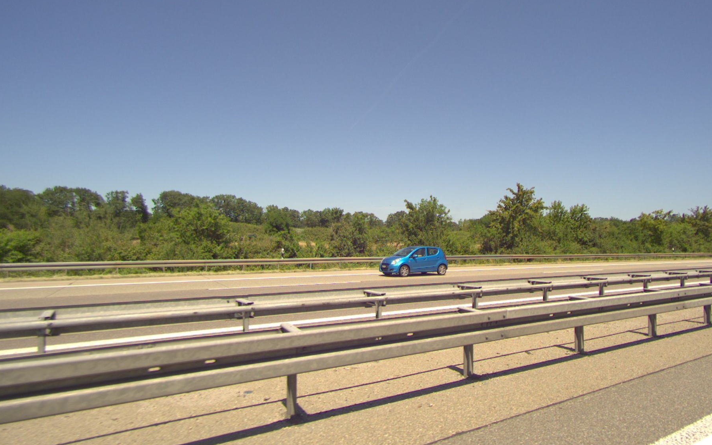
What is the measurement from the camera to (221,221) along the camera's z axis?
24370mm

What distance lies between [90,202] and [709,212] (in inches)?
2978

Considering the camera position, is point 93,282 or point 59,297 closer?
point 59,297

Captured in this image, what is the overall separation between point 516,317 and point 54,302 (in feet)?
35.2

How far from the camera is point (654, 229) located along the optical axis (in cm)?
5149

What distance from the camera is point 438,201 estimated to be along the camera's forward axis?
32.5 metres

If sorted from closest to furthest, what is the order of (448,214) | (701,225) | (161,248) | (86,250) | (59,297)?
(59,297), (86,250), (161,248), (448,214), (701,225)

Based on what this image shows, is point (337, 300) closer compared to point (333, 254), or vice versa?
point (337, 300)

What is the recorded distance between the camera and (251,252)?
24937 mm

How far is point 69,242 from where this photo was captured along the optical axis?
20668 mm

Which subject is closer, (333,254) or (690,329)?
(690,329)

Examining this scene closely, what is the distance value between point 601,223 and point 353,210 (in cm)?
3291

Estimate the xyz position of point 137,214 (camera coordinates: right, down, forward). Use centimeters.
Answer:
(-1249, -41, 2256)

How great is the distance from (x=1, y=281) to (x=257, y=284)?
10159 mm

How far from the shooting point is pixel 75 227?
73.5 ft

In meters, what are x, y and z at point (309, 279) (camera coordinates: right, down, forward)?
(-1.82, 2.19, 15.45)

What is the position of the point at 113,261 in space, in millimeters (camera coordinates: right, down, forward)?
(-11499, 1801, 18636)

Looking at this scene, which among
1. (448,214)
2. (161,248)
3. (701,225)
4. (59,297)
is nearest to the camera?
(59,297)

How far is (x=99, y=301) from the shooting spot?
31.9 feet

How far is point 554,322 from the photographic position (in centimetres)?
436

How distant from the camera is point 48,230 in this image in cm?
2136

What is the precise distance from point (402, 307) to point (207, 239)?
60.5 ft

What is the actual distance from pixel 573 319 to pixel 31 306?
35.8ft
